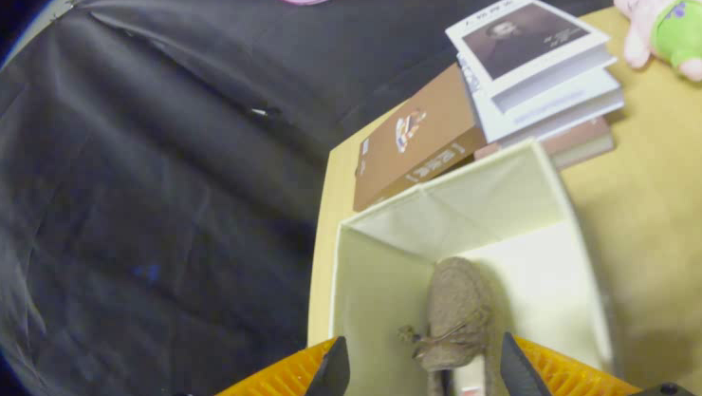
Tell me how far into the scene point (217, 185) sits, measured from the camera. (in m) Reply in plain English. 0.807 m from the camera.
I want to know how far the brown book @ (410, 141) is from the camera. (in m) Reply in plain English. Around 0.473 m.
Estimate the camera's range to point (324, 348). (in m) Reply in plain English. Somewhere near 0.127 m.
Say how far the brown book @ (410, 141) is from point (421, 68). (in m) Reply in plain English. I get 0.430 m.
In this picture, how far from the camera is point (421, 68), in m? Reply in plain English. It's roughly 0.766 m from the lens.
